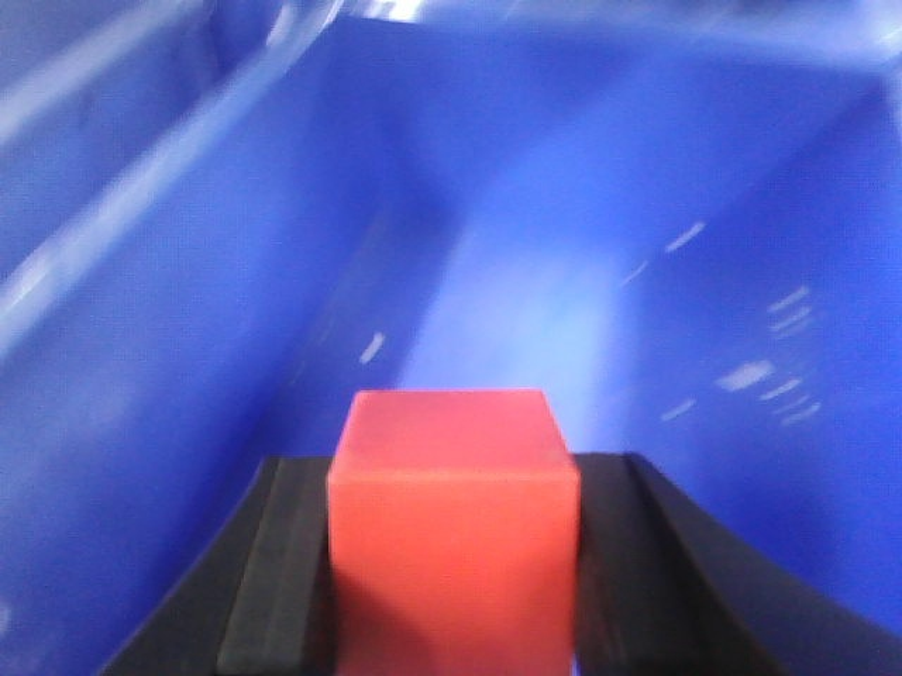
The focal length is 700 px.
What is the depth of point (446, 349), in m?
0.44
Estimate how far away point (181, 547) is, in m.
0.35
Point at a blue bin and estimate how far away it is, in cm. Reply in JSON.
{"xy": [276, 207], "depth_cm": 38.3}
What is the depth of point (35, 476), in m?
0.25
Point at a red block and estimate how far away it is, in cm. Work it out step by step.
Pixel: (455, 485)
Opposite edges: (330, 533), (577, 533)
Apparent span = 577 − 330 = 247 px
Real span ≈ 3.3 cm
Depth = focal length × real span / apparent span = 700 × 3.3 / 247 = 9.4 cm
